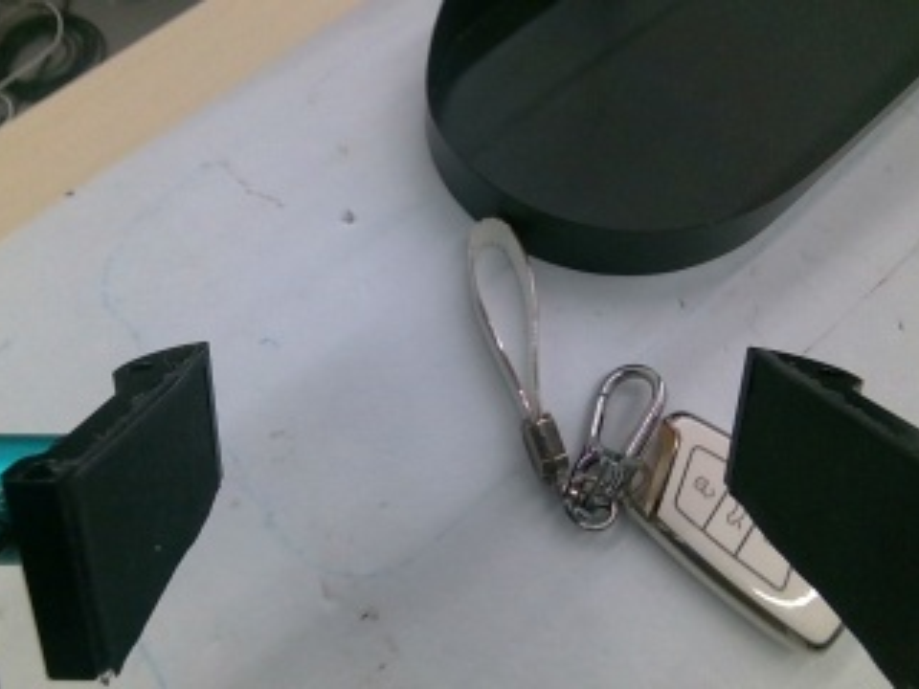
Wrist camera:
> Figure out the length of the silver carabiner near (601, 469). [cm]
roughly 5.6 cm
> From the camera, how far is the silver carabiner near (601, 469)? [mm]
roughly 190 mm
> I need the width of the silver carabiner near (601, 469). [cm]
roughly 1.7 cm
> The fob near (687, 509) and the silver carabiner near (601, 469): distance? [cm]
roughly 2.6 cm
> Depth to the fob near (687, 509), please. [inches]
roughly 7.0 in
